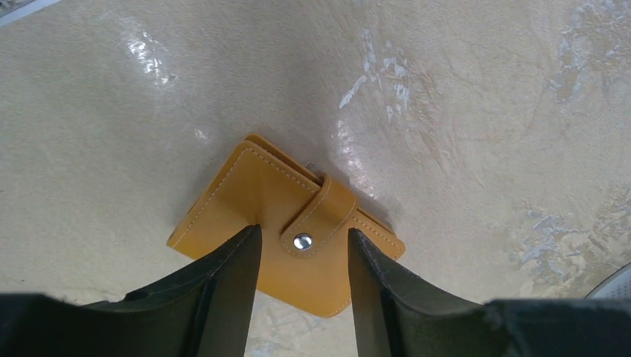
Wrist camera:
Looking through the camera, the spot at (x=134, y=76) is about 5 inches away.
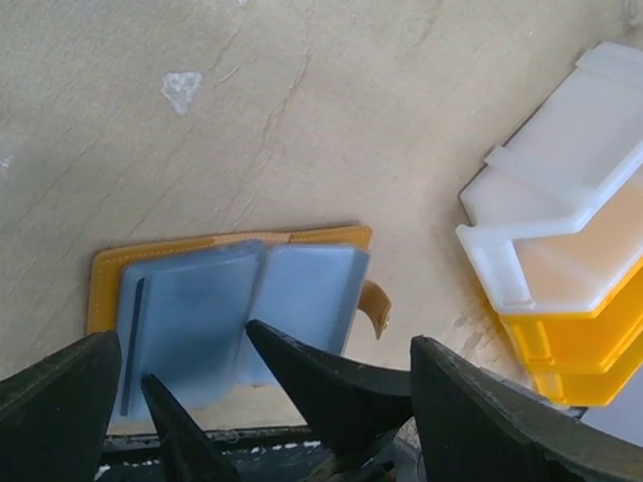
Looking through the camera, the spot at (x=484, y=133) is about 14 inches away.
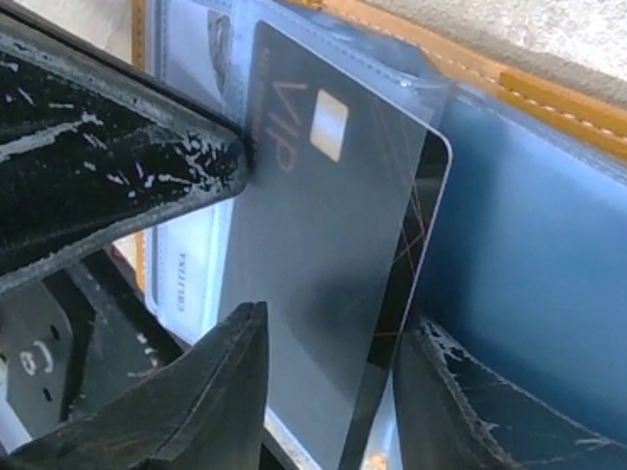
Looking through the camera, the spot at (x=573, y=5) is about 4 inches away.
